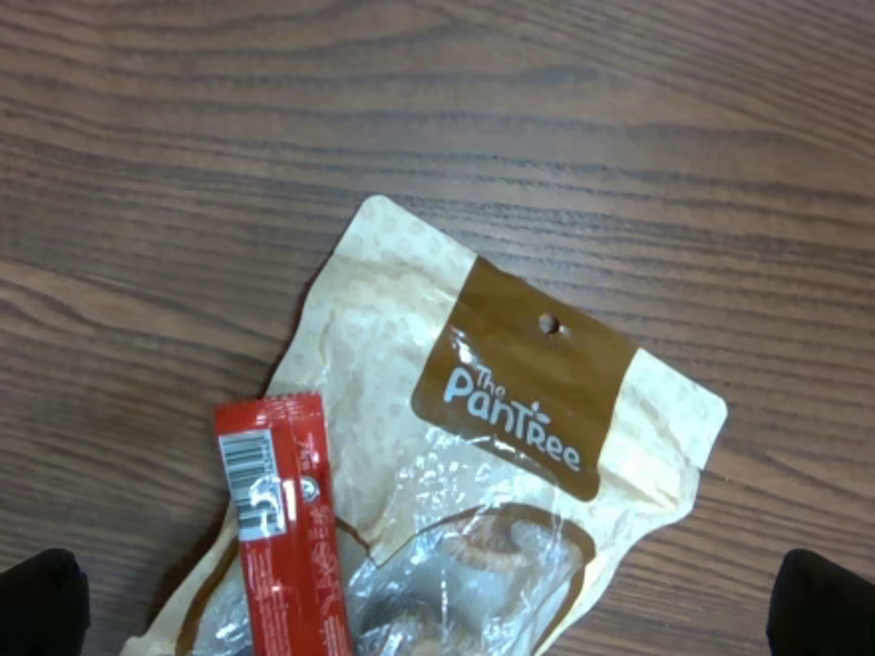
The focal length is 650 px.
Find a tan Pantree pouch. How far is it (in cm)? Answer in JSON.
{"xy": [524, 436], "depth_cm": 20.7}
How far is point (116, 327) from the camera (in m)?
0.213
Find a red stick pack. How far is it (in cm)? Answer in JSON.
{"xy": [271, 430], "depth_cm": 19.9}
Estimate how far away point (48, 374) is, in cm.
21.1
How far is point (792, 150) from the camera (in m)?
0.245
